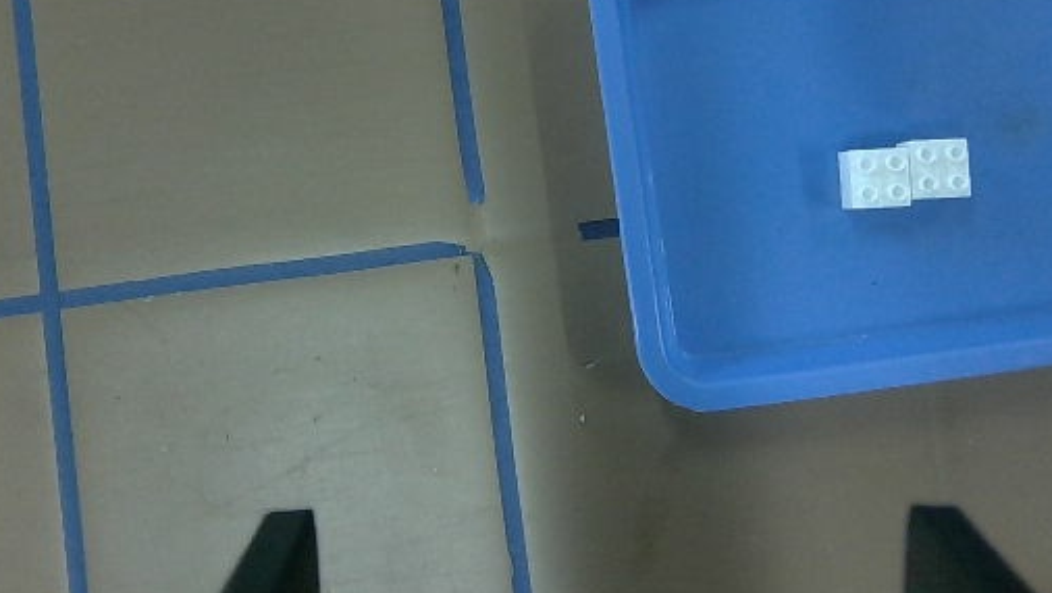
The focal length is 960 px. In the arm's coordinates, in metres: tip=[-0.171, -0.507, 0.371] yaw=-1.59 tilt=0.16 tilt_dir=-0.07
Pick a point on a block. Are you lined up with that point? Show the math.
Block: pixel (876, 173)
Going straight down, the gripper lands at: (560, 314)
Gap right in the image ≈ 0.172 m
Gap up in the image ≈ 0.074 m
Image right, in the arm's axes = (cos(yaw), sin(yaw)) = (cos(-1.59), sin(-1.59)) = (-0.019, -1.000)
Image up, in the arm's axes = (-sin(yaw), cos(yaw)) = (1.000, -0.019)
Move = gap right × image right + gap up × image up = 0.172 × (-0.019, -1.000) + 0.074 × (1.000, -0.019) = (0.071, -0.173) m
New position = tip + move = (-0.171, -0.507) + (0.071, -0.173) = (-0.100, -0.680) m
Distance to move = √(0.071² + (-0.173)²) = 0.187 m
Lined up (within 0.02 m)? 0.187 ≥ 0.02, so no
